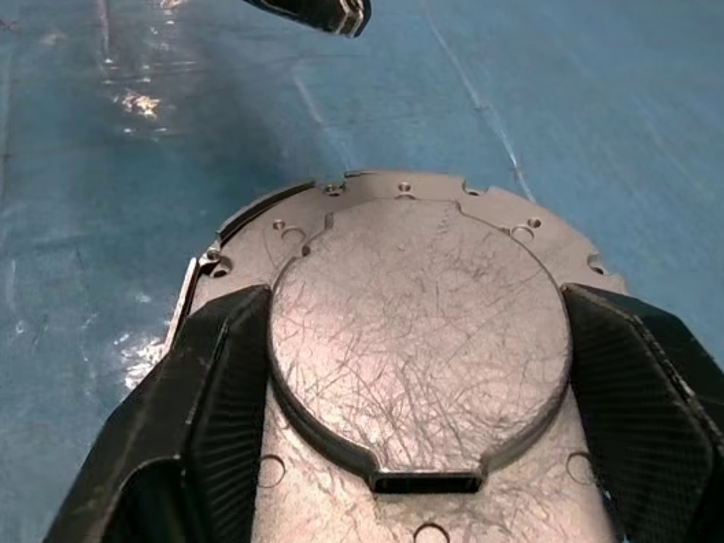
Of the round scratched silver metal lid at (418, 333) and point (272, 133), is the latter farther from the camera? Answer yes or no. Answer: Yes
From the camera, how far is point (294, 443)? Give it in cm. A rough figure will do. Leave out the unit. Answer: 9
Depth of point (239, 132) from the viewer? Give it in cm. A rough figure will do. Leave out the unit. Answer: 18
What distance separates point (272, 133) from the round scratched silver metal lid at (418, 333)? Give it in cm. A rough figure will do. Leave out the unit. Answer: 11
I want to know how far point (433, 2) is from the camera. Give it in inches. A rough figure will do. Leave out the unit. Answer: 10
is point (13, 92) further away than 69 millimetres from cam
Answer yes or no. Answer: Yes
